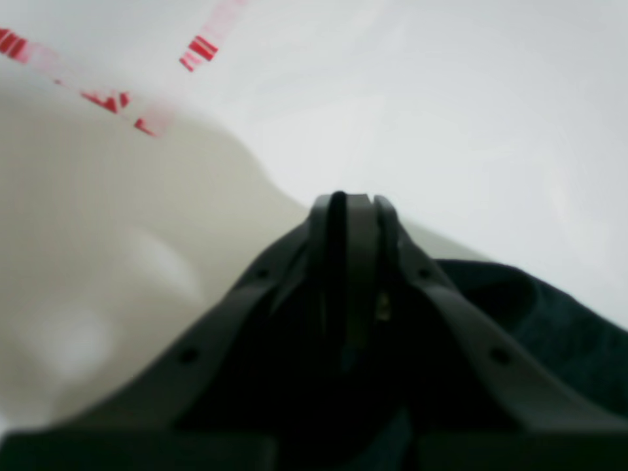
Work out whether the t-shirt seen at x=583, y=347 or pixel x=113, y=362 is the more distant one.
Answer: The t-shirt seen at x=583, y=347
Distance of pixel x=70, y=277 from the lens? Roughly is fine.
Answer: Roughly 5 in
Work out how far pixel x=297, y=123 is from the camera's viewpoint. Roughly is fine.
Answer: Roughly 6 in
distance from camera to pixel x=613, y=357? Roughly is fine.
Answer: Roughly 6 in
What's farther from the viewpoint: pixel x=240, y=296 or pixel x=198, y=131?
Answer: Pixel x=198, y=131
